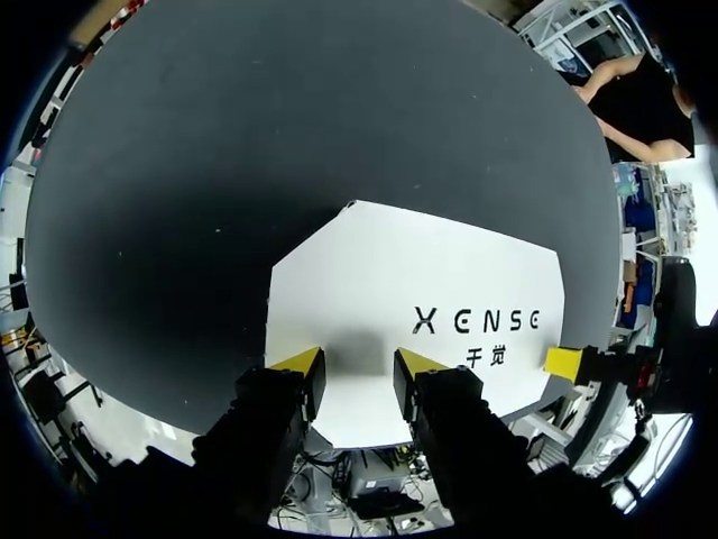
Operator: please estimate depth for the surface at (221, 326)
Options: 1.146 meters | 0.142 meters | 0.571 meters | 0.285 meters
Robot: 0.142 meters
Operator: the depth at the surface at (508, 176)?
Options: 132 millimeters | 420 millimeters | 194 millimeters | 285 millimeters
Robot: 194 millimeters
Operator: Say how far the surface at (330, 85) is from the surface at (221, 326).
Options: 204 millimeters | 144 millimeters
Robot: 204 millimeters
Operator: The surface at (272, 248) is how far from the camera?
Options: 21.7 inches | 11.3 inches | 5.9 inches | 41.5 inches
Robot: 5.9 inches
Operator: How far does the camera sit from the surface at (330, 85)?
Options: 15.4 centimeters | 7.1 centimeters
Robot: 15.4 centimeters
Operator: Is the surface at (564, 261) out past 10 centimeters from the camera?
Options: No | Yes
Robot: Yes
